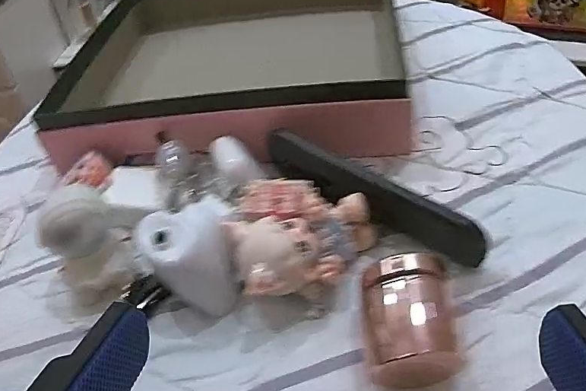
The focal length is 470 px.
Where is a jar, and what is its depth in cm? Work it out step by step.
Position in the image: (410, 322)
Edge pixels: (363, 330), (453, 312)
Apparent size = √((453 - 363)² + (330 - 312)²) = 92 px
True size ≈ 4.1 cm
Distance from the camera = focal length · true size / apparent size = 470 · 4.1 / 92 = 20.9 cm
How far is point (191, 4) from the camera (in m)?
0.47
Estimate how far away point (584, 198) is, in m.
0.27
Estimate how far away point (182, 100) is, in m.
0.29
